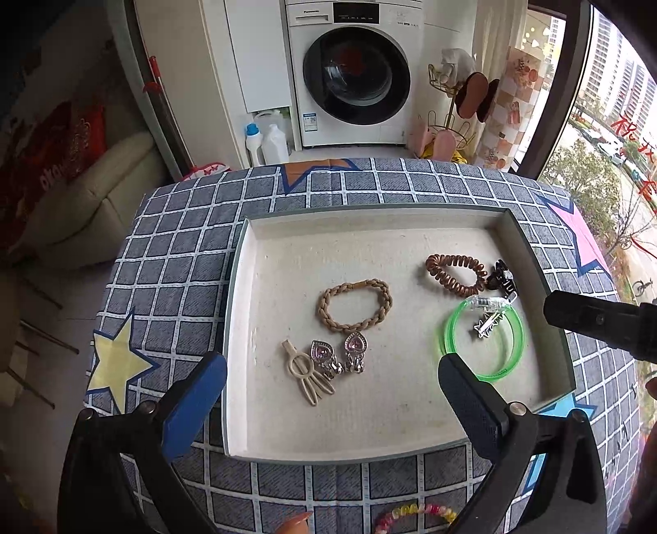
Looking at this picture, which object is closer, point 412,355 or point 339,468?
point 339,468

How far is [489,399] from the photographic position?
6.7cm

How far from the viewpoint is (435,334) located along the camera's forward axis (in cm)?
19.6

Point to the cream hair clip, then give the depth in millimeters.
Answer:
[306,376], 182 millimeters

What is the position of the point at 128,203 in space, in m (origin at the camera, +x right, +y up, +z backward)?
(-0.821, 0.312, -0.751)

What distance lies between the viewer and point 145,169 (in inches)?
32.23

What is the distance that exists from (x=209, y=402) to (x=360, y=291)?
6.24 inches

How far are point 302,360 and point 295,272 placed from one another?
83 millimetres

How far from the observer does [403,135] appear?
1.185 meters

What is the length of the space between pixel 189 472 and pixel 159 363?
0.351 feet

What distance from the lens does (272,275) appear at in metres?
0.235

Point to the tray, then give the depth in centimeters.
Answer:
(242, 288), 21.4 centimeters

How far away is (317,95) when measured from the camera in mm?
954

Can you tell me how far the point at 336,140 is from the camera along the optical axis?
1.212 meters

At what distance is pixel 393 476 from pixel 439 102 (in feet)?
4.733

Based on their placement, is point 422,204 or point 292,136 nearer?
point 422,204

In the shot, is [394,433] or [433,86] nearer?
[394,433]

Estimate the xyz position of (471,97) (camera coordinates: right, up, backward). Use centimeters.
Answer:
(57.9, 75.5, -72.4)

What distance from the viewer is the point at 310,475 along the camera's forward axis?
0.487 ft
